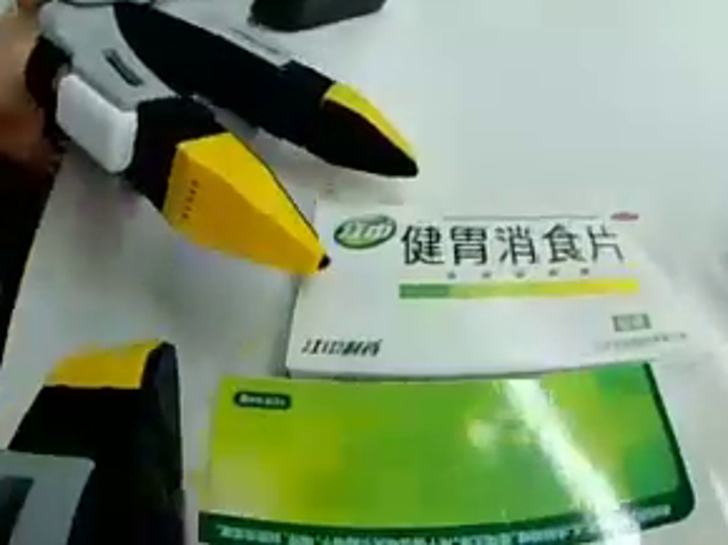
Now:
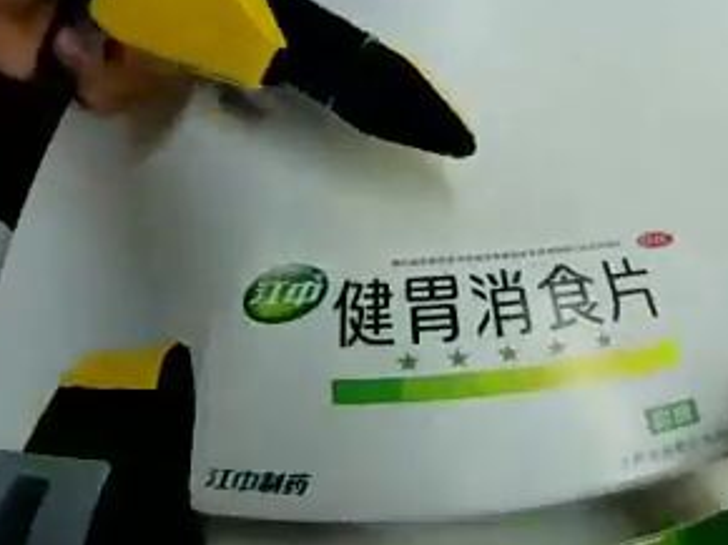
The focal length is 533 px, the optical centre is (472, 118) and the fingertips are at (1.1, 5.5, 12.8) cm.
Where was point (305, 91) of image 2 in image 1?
[272, 133]
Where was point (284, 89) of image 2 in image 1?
[254, 133]
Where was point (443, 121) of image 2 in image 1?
[391, 152]
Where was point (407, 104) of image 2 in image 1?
[363, 138]
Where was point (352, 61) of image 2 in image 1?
[317, 106]
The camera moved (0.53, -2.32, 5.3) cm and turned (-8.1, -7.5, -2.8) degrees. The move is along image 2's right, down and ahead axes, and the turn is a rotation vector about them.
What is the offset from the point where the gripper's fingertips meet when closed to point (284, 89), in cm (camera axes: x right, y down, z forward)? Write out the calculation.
In image 1: (254, 133)
Lens distortion: too large to triangulate
Depth by eye ≈ 21.0 cm
Right of the camera ≈ -7.8 cm
Down from the camera ≈ -1.2 cm
From the fingertips = (right, down, depth) - fingertips = (-7.8, -1.2, 21.0) - (1.1, 5.5, 12.8) = (-8.9, -6.7, 8.2) cm
If I closed now, would that point be between the fingertips? no
